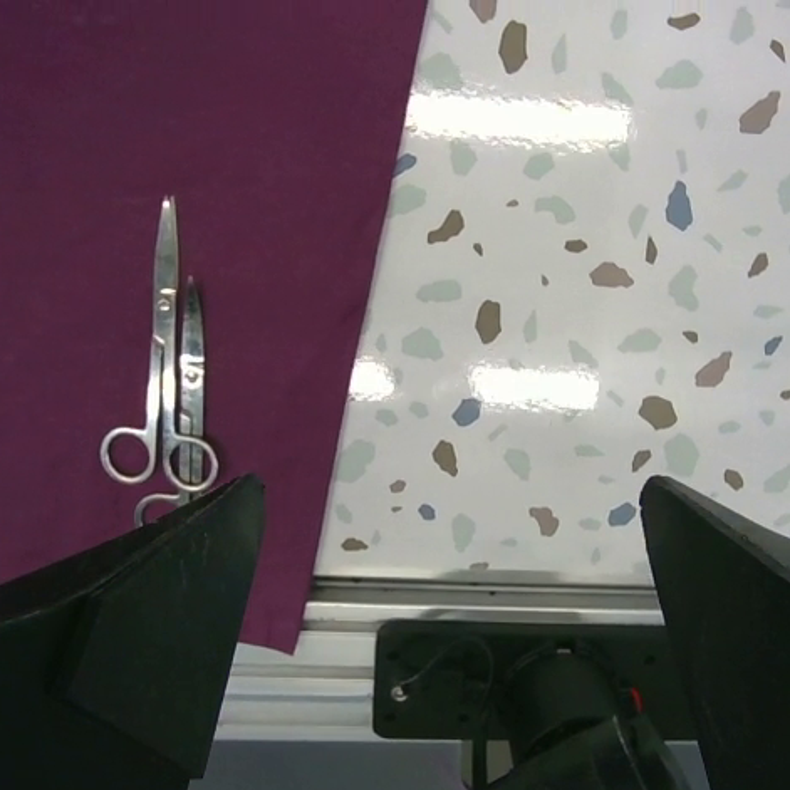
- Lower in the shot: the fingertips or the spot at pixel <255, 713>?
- The spot at pixel <255, 713> is lower in the shot.
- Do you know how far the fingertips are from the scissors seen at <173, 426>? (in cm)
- The scissors seen at <173, 426> sit 21.3 cm from the gripper's fingertips.
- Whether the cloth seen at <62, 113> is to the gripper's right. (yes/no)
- no
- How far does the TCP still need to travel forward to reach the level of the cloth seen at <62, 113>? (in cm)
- Ignoring sideways offset, the cloth seen at <62, 113> is ahead of the fingertips along the gripper's pointing direction by 19.3 cm.
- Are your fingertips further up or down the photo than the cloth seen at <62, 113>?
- The fingertips are further down in the photo.
